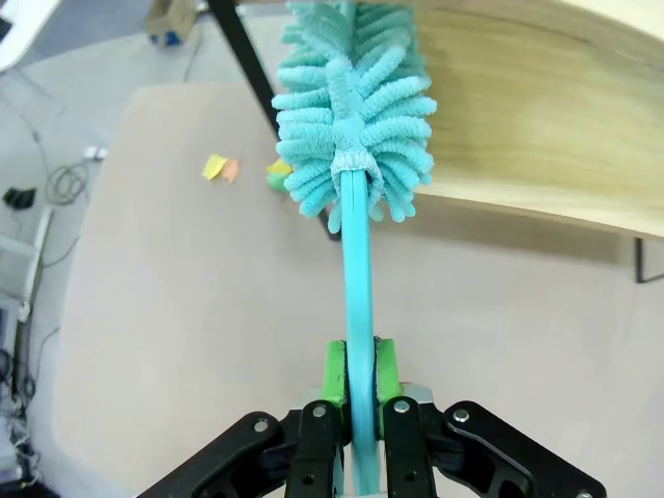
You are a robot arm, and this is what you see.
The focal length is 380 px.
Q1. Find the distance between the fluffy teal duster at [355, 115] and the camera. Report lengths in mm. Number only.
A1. 130

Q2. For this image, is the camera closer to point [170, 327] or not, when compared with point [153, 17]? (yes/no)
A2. yes

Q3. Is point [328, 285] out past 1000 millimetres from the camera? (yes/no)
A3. no

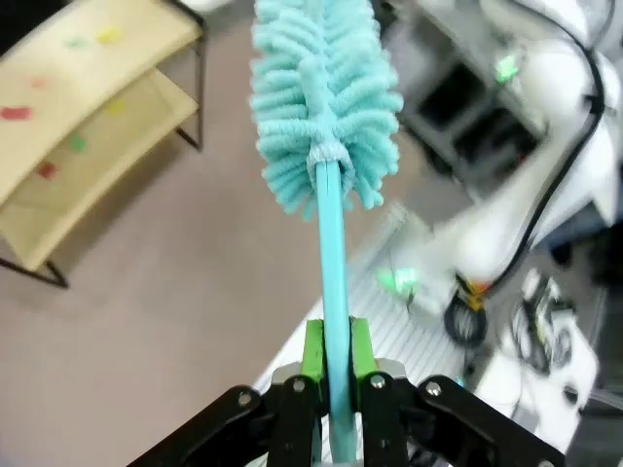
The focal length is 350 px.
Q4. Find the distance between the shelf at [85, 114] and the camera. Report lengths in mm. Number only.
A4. 324

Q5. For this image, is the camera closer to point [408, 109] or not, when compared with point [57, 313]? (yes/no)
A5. no

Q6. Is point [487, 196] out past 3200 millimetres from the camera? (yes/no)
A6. no

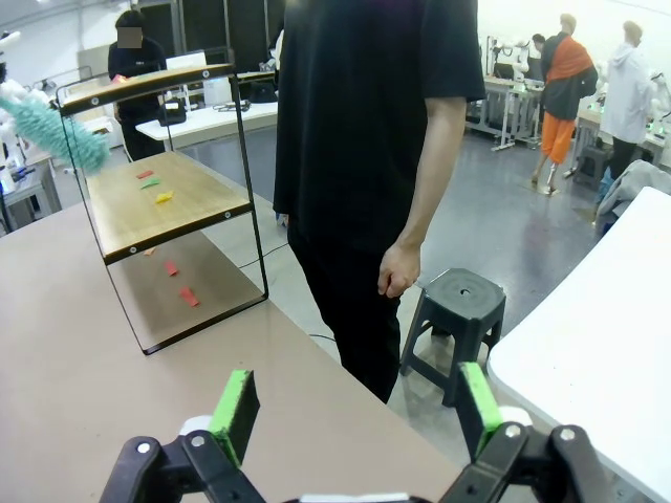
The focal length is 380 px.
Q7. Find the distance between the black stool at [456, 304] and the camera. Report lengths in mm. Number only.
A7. 1225

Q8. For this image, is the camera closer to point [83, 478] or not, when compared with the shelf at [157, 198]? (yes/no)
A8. yes

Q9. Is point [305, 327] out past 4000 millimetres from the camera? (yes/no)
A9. no

